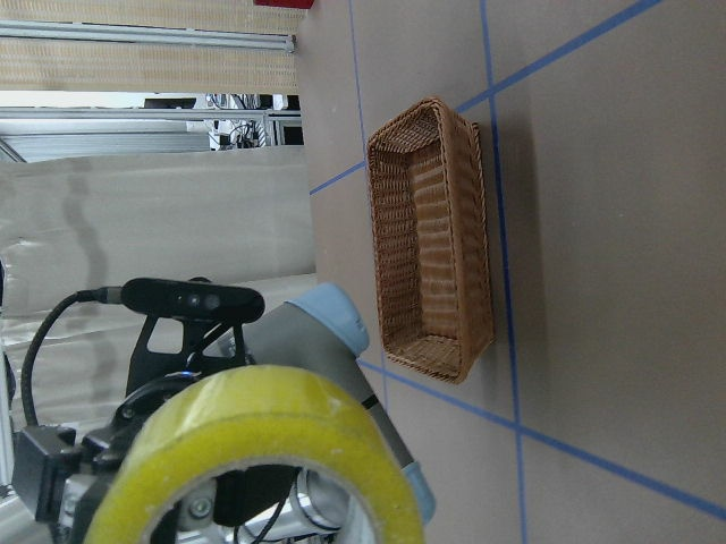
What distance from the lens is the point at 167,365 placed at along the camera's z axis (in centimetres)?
32.3

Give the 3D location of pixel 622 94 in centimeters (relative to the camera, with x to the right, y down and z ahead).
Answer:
(22.3, -15.2, 45.0)

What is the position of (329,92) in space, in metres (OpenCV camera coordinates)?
(-0.074, -0.388, 1.141)

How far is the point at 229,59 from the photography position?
70.77 inches

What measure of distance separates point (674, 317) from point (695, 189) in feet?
0.342

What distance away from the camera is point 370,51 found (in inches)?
36.37

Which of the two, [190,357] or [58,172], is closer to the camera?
[190,357]

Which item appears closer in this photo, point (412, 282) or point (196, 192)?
point (412, 282)

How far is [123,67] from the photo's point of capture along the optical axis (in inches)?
66.58

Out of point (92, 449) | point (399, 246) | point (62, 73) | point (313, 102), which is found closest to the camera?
point (92, 449)

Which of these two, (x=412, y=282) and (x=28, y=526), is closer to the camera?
(x=28, y=526)

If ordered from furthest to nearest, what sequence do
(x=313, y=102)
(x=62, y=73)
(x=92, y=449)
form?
(x=62, y=73) > (x=313, y=102) > (x=92, y=449)

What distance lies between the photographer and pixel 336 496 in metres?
0.427

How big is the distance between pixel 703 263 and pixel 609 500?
258mm

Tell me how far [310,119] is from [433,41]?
61.9 cm

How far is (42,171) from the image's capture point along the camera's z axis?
65.31 inches

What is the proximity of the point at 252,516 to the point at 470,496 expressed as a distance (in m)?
0.558

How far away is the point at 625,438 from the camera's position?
485 millimetres

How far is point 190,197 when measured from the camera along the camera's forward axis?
181.3cm

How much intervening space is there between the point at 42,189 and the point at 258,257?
710 mm

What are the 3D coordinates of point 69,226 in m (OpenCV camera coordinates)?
(-0.942, -0.142, 1.678)

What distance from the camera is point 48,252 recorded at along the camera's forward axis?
1652 millimetres

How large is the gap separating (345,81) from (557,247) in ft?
2.176
